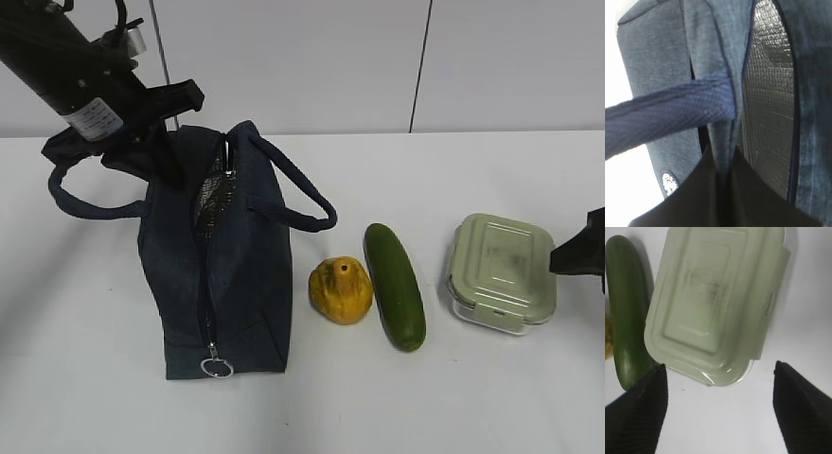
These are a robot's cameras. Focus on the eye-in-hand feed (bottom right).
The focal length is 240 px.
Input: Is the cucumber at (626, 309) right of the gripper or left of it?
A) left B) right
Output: A) left
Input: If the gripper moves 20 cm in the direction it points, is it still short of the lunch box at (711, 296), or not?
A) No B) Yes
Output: A) No
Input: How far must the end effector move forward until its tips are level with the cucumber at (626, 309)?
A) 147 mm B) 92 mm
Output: A) 147 mm
